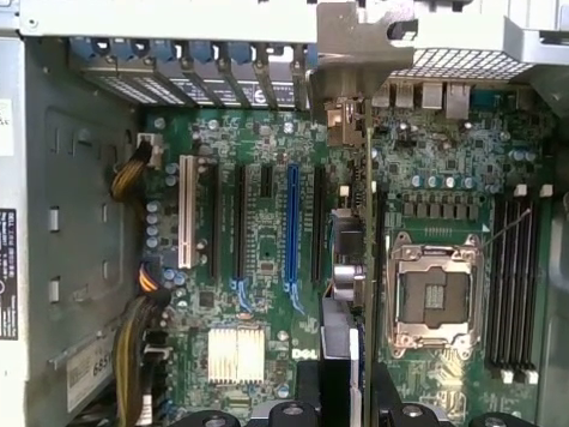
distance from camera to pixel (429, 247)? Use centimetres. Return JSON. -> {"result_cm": 36.5}
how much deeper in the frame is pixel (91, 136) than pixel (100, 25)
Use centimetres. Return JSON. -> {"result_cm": 7.9}
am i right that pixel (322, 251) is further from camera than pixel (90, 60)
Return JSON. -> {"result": true}
